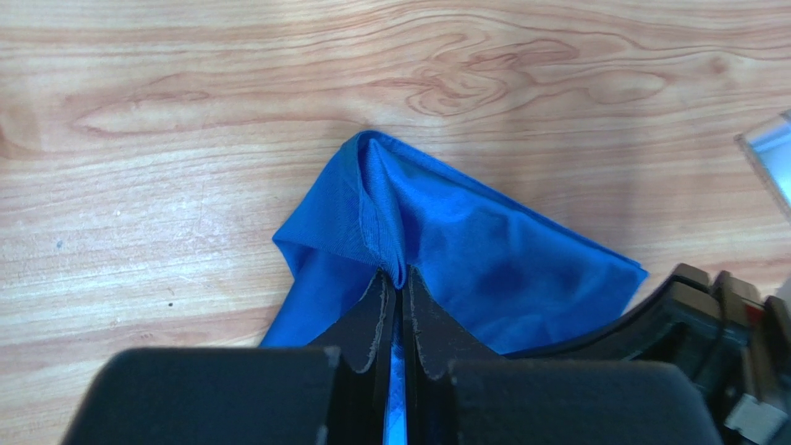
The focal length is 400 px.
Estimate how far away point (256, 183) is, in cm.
16.7
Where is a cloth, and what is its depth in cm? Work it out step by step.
Pixel: (531, 285)
Edge pixels: (273, 237), (602, 246)
Apparent size = sqrt((602 - 273)^2 + (246 - 237)^2) = 329 px
Actual size: about 16.6 cm
Depth = focal length * actual size / apparent size = 400 * 16.6 / 329 = 20.2 cm
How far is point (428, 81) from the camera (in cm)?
17.2
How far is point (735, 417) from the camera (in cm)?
8.5
